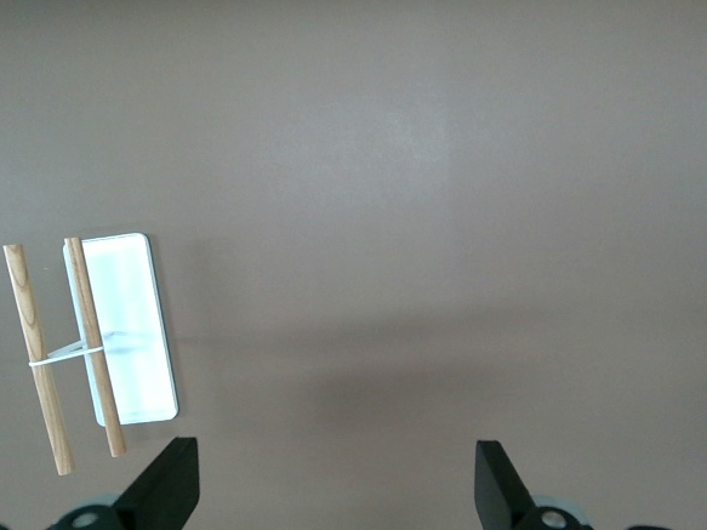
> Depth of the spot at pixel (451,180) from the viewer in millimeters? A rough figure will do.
Maybe 555 millimetres.
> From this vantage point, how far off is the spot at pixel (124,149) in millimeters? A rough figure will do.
Depth: 581 millimetres.
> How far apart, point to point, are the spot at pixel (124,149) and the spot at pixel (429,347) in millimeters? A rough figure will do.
Approximately 445 millimetres.
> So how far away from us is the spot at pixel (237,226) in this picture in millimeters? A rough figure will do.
Maybe 580 millimetres.
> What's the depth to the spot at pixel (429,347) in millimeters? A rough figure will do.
577 millimetres.
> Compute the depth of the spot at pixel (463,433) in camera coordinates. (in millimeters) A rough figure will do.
Looks like 585 millimetres.
